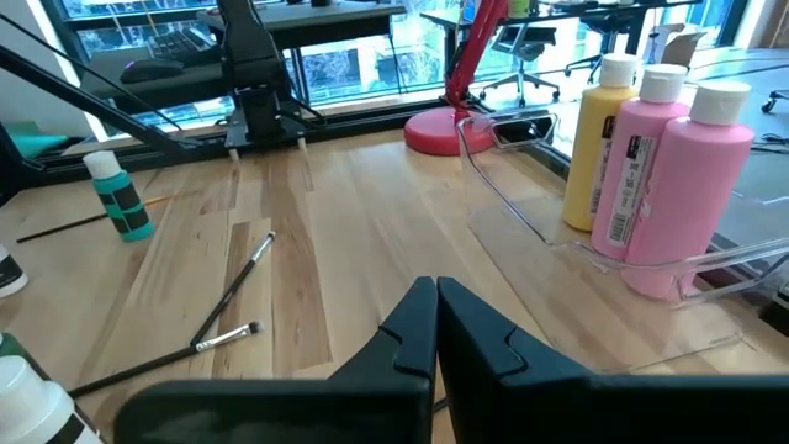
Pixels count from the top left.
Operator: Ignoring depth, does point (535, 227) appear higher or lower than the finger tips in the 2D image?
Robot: higher
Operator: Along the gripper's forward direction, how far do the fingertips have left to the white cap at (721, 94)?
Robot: about 16.1 cm
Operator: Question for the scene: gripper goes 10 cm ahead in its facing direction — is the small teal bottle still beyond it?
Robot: yep
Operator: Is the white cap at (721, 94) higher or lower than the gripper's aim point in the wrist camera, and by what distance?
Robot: up by 4.4 cm
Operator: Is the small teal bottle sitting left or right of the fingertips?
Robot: left
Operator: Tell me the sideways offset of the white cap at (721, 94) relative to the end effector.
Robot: right by 18.6 cm
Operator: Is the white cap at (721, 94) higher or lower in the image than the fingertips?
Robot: higher
